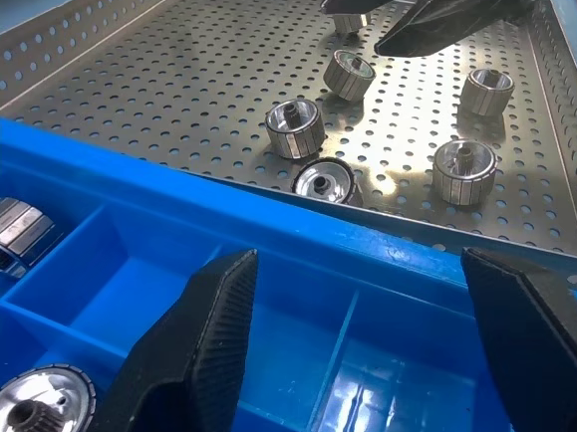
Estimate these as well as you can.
Robot gripper fingers open to 1.4 cm: is the small shiny ribbed metal roller at x=349, y=75 too wide to fit between them? True or false? true
The blue tray at x=366, y=367 is the goal: which vertical direction on screen gets the small shiny ribbed metal roller at x=349, y=75 there? down
hey, quick one: if someone slid the small shiny ribbed metal roller at x=349, y=75 over to the blue tray at x=366, y=367, would it be getting closer to the camera or farther from it? closer
